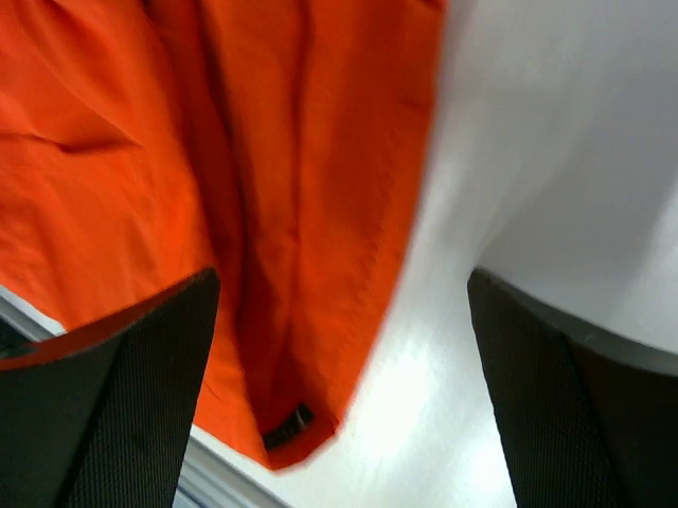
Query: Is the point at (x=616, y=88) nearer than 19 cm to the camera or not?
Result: Yes
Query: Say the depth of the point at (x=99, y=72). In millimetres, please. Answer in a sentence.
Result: Measured from the camera, the point at (x=99, y=72) is 162 mm away.
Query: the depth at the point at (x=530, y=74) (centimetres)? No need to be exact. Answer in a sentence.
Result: The z-distance from the camera to the point at (x=530, y=74) is 12 cm.
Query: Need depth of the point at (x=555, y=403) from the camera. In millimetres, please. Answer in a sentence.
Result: Along the camera's viewing axis, the point at (x=555, y=403) is 86 mm out.
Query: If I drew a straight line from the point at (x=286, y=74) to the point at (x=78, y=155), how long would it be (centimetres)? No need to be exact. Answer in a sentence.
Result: The straight-line distance between the point at (x=286, y=74) and the point at (x=78, y=155) is 12 cm.
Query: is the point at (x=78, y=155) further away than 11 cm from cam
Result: Yes
